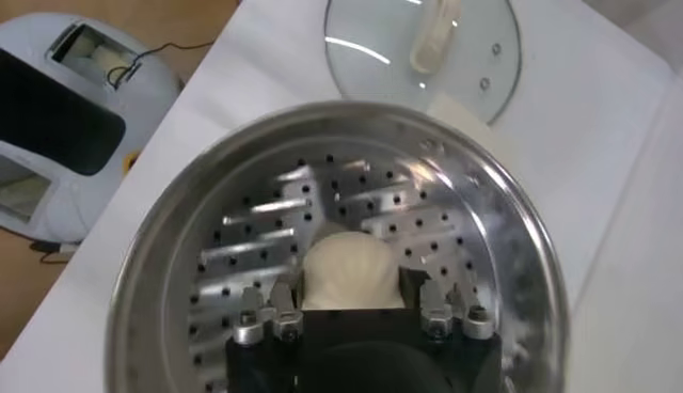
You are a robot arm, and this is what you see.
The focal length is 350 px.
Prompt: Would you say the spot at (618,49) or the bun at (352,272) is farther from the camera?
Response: spot at (618,49)

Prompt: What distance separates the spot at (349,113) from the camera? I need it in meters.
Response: 0.267

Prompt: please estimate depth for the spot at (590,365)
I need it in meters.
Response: 0.474

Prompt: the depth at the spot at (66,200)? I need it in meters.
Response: 0.853

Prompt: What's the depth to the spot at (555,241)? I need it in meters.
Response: 0.484

